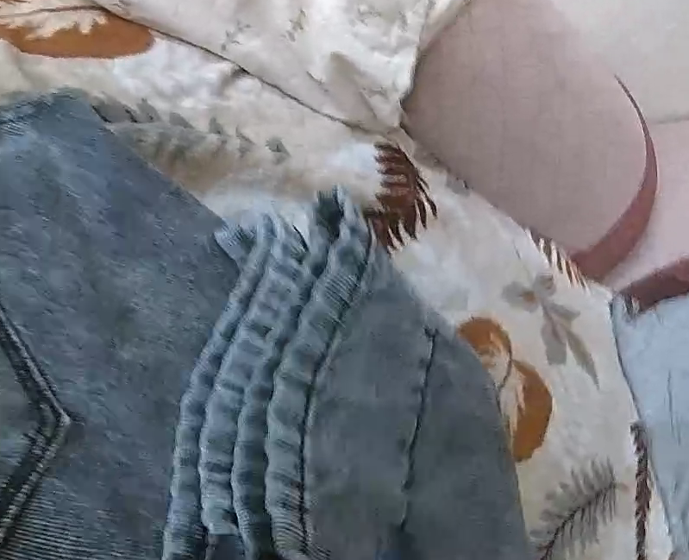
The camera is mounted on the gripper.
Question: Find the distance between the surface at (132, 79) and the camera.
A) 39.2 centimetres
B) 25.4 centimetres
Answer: B

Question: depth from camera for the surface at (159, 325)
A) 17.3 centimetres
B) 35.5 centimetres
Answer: A

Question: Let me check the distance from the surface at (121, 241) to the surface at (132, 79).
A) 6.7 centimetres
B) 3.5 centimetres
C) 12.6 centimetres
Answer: C

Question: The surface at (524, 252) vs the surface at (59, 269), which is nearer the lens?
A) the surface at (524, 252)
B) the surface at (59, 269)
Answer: B

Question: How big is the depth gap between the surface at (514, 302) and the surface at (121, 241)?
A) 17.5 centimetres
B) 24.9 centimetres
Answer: B

